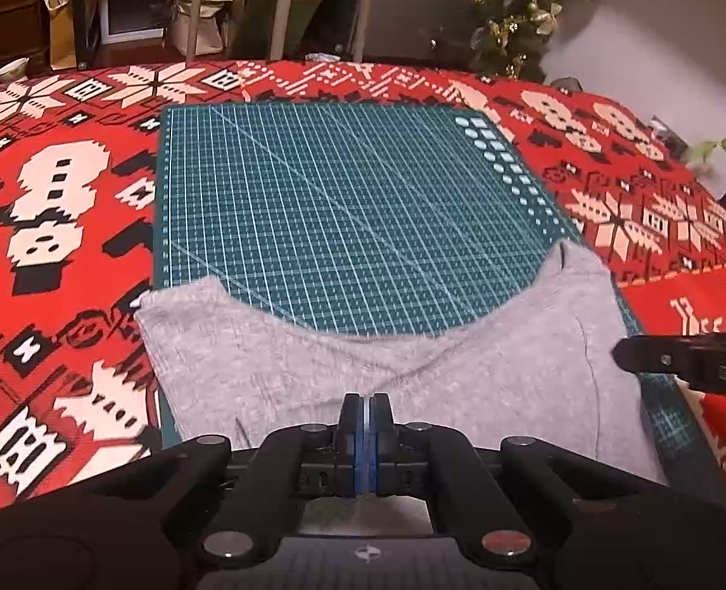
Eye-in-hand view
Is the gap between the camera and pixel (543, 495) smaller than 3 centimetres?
no
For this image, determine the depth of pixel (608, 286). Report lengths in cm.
roughly 27.3 centimetres
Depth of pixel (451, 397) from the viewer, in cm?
roughly 20.1 centimetres
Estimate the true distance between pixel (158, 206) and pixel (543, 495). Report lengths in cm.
roughly 26.2 centimetres
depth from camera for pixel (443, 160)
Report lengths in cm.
roughly 35.8 centimetres
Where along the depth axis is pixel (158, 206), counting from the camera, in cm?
roughly 26.4 centimetres
